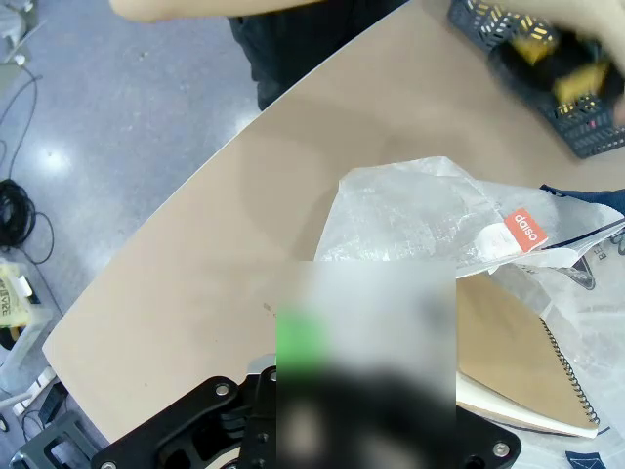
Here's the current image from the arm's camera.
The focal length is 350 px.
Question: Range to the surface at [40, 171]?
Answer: 1369 mm

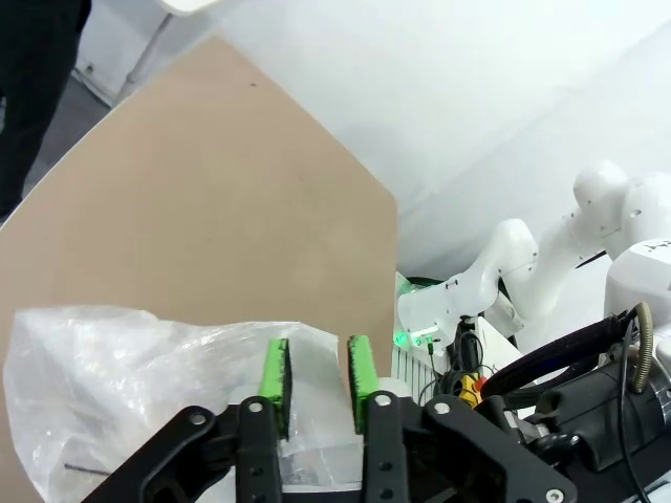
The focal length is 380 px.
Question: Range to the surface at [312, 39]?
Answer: 1045 mm

